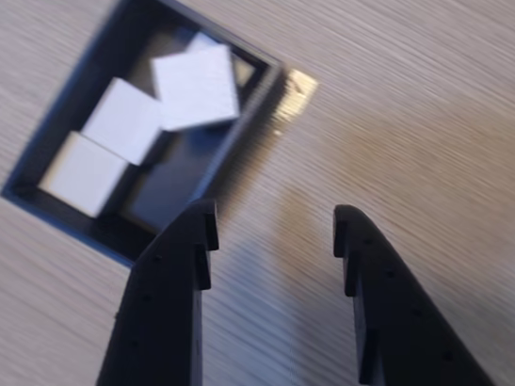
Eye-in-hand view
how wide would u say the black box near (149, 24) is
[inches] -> 3.9 inches
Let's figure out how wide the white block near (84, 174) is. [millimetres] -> 39 millimetres
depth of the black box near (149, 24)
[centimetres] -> 19.6 centimetres
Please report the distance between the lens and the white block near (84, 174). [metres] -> 0.190 metres
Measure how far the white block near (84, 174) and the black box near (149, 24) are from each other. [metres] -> 0.097 metres
